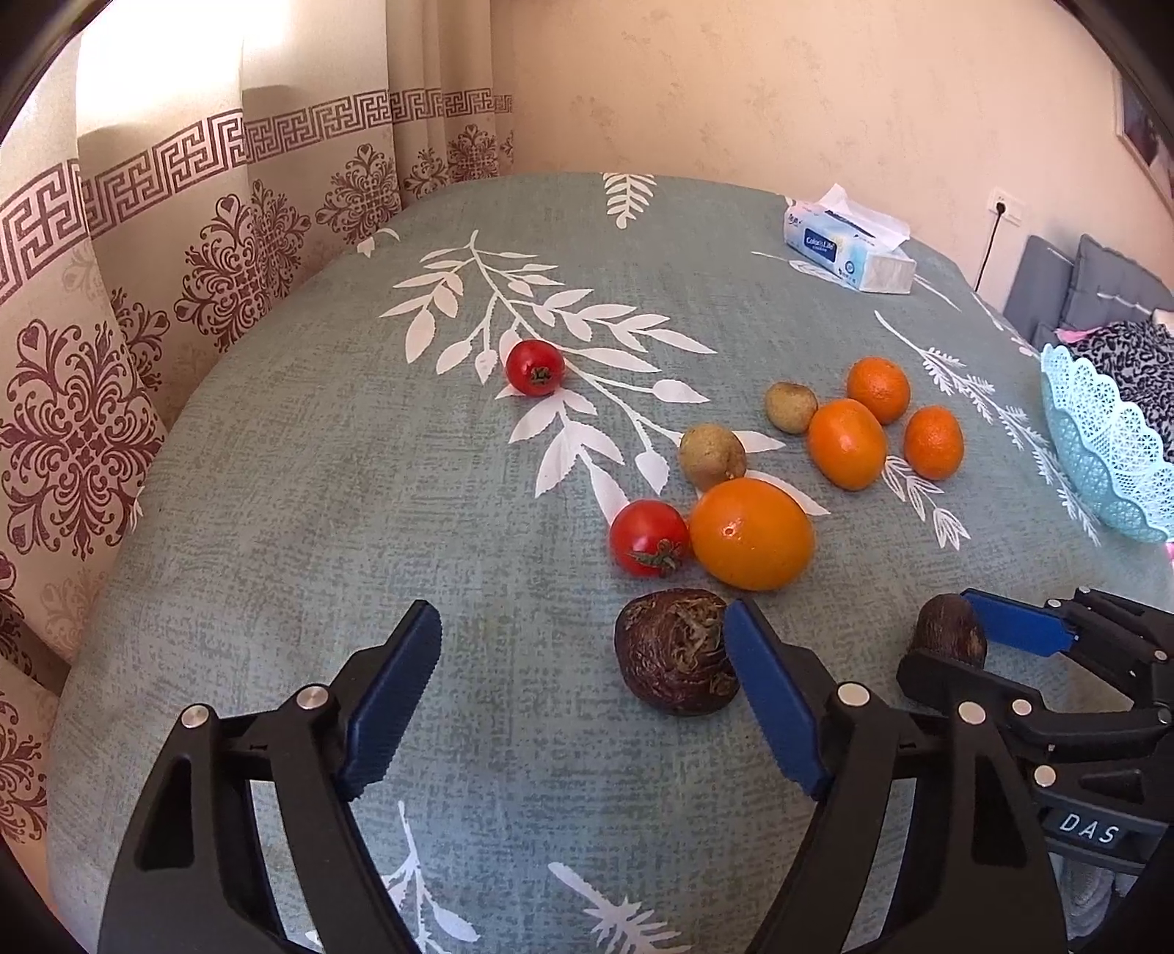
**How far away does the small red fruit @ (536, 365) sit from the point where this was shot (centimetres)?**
20.7

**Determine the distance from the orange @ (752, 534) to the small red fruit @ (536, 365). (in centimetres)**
12.6

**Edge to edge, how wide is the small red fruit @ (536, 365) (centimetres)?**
2.9

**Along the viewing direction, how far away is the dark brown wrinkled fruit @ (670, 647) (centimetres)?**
11.5

